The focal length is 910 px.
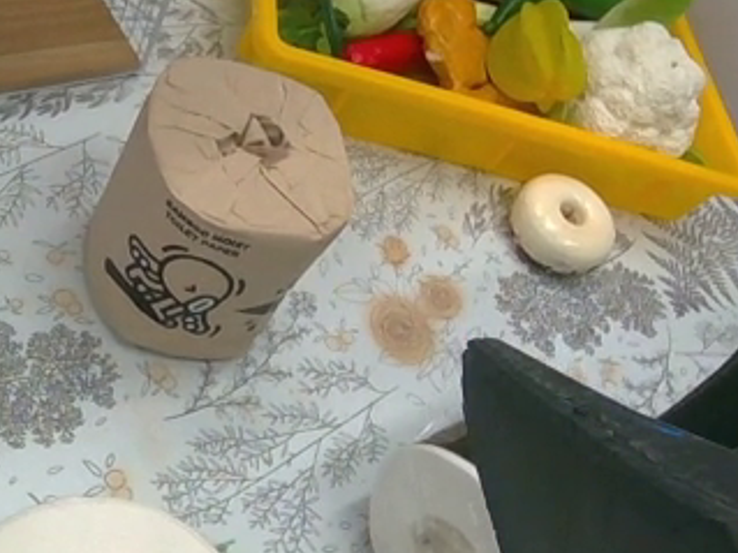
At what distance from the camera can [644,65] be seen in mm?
651

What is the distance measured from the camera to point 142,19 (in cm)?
56.8

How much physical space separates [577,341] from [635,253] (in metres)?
0.111

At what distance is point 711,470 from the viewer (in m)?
0.097

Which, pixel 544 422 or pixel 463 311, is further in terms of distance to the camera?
pixel 463 311

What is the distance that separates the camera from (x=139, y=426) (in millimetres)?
421

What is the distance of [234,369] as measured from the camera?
464mm

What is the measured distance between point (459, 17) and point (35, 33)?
0.977 ft

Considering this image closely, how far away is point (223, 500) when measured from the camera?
1.389ft

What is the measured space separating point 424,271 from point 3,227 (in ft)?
0.830

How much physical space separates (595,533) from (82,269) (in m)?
0.384

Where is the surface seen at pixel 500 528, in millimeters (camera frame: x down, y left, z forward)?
(37, -19, 139)

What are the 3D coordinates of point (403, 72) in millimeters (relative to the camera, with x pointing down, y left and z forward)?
(-139, -22, 629)

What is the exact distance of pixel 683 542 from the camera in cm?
8.9

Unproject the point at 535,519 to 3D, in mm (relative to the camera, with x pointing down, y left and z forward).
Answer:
(31, -21, 124)

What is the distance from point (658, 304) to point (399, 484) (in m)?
0.309

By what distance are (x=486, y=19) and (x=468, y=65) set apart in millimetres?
74

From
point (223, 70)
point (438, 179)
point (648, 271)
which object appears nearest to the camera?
point (223, 70)

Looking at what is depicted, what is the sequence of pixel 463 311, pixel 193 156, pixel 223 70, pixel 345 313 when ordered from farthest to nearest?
1. pixel 463 311
2. pixel 345 313
3. pixel 223 70
4. pixel 193 156

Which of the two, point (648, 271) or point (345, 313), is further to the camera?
point (648, 271)

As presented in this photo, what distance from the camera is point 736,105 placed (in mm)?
792

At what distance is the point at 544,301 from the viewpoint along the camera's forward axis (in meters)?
0.604

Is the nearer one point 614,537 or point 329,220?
point 614,537
